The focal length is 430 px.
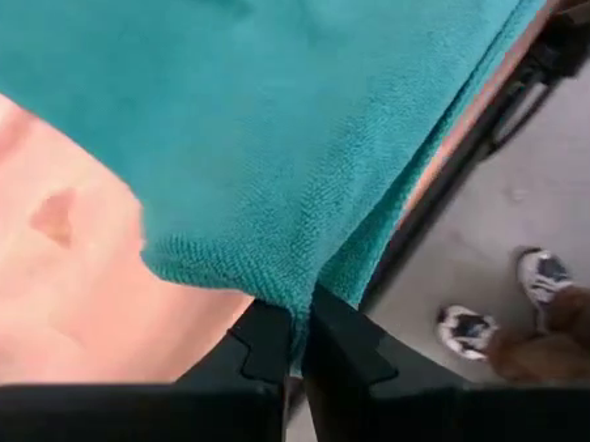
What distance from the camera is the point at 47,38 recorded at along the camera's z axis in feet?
0.76

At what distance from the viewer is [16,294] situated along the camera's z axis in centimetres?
24.0

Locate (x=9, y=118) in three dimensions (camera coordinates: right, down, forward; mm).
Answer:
(-165, -60, 231)

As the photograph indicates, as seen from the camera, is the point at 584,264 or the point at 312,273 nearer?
the point at 312,273

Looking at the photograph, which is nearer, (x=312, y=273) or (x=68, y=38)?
(x=312, y=273)

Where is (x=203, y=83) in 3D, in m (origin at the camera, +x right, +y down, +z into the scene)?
(-0.053, -0.079, 0.241)

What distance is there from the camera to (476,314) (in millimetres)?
1169

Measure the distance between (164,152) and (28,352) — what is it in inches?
5.90

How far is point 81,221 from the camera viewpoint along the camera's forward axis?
245mm

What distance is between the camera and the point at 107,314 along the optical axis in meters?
0.25

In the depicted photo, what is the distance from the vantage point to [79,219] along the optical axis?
244 millimetres

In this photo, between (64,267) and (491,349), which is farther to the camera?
(491,349)

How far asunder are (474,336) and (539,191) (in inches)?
17.17

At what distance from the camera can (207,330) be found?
266 millimetres

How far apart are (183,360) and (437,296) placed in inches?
40.63

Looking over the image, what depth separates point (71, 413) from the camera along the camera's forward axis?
33mm

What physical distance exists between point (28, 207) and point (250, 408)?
257 mm

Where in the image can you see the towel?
(267,135)
